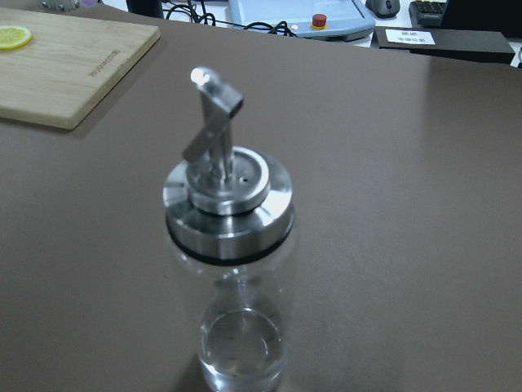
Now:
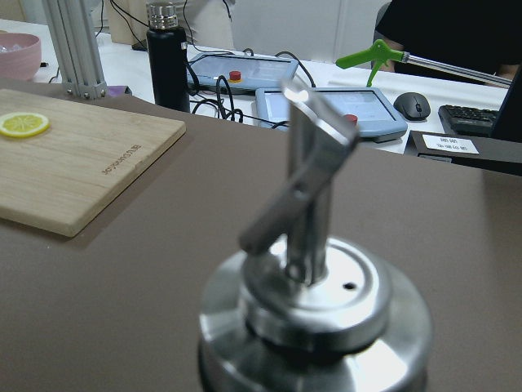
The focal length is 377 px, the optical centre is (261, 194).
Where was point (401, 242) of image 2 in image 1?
[350, 118]
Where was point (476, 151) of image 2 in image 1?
[433, 42]
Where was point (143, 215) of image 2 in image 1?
[130, 109]
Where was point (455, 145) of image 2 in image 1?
[414, 38]
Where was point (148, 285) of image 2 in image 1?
[141, 161]
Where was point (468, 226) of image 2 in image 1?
[409, 103]
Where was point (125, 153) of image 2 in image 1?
[107, 58]
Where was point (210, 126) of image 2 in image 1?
[183, 30]
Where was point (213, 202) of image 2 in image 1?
[190, 96]
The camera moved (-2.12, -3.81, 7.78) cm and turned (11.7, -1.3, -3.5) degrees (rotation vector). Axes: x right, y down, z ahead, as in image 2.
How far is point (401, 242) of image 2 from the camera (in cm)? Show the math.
In image 1: (350, 118)
Lens distortion: small
Without the rotation = (350, 118) rotated by (-11.7, 1.3, 3.5) degrees = (359, 201)
Disparity in x = 359 - 401 = -42 px
Pixels from centre = 359 - 261 = 98 px
Depth = (focal length * move right - pixels from centre * move ahead) / disparity = (377 * (-2.12) - 98 * 7.78) / (-42) = (-799.24 - 762.44) / (-42) = -1561.68 / (-42) = 37.2 cm
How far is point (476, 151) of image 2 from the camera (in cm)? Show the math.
In image 1: (433, 42)
Lens distortion: small
Without the rotation = (433, 42) rotated by (-11.7, 1.3, 3.5) degrees = (440, 135)
Disparity in x = 440 - 476 = -36 px
Pixels from centre = 440 - 261 = 179 px
Depth = (focal length * move right - pixels from centre * move ahead) / disparity = (377 * (-2.12) - 179 * 7.78) / (-36) = (-799.24 - 1392.62) / (-36) = -2191.86 / (-36) = 60.9 cm
